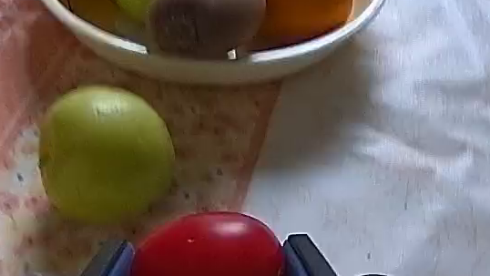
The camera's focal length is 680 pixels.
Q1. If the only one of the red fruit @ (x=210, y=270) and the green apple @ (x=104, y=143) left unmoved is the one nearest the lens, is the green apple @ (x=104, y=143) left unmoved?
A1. no

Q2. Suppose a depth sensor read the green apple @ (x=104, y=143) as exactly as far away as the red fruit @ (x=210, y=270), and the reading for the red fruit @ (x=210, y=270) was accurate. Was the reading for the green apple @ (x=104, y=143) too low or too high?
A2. too low

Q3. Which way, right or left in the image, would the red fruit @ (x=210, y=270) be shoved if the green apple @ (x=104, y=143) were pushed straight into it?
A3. right

